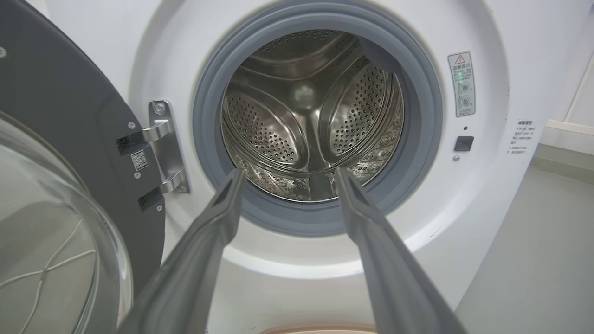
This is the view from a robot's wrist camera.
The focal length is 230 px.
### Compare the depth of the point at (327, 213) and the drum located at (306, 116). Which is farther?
The drum located at (306, 116)

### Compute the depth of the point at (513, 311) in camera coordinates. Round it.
55cm

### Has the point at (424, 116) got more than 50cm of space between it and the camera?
No

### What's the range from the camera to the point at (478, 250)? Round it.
39cm

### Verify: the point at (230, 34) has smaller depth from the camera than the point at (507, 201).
Yes

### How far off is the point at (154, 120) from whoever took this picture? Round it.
30cm

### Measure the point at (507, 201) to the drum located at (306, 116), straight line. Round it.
50cm

